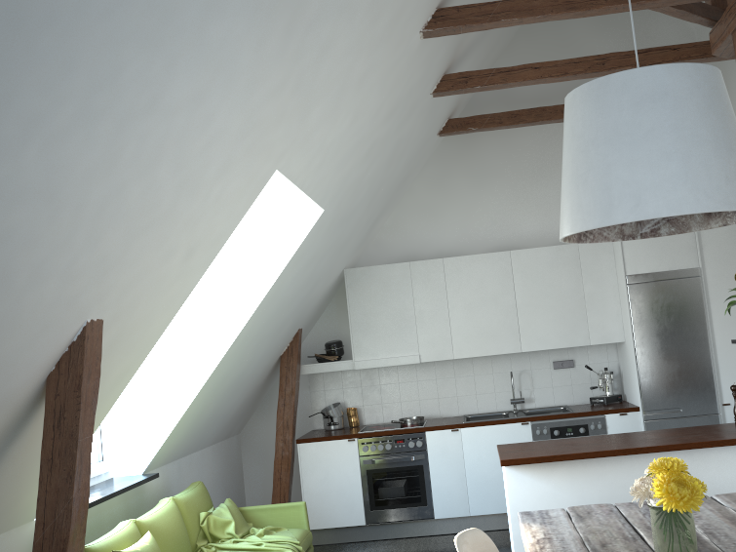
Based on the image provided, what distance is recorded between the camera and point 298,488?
820 centimetres

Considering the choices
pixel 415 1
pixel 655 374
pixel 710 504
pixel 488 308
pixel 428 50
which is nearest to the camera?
pixel 710 504

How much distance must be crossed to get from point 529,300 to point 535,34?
2610 millimetres

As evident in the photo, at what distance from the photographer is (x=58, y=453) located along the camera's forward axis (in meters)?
3.44

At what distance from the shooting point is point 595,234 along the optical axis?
332 cm

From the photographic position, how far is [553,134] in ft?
26.7

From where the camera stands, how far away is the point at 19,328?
3003 millimetres

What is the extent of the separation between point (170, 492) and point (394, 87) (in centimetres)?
331

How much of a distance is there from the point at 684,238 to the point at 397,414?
3.03 metres

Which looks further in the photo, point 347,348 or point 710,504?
point 347,348

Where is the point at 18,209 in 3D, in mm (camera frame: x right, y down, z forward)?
(-1017, -194, 2541)

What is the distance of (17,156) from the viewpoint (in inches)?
93.6

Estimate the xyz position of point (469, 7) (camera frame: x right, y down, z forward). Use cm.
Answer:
(61, -161, 516)

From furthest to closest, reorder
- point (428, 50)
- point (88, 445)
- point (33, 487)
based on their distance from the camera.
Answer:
point (428, 50) > point (33, 487) > point (88, 445)

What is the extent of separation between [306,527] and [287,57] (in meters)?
3.67

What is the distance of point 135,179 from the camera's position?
308cm

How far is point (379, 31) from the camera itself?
451 cm

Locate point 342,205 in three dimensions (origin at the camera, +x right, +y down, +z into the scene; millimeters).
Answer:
(-181, -508, 6215)

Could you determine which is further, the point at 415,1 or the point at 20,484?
the point at 415,1

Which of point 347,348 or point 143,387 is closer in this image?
point 143,387

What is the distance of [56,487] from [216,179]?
4.62 ft

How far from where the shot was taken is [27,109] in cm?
229

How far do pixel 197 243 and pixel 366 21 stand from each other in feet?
4.45
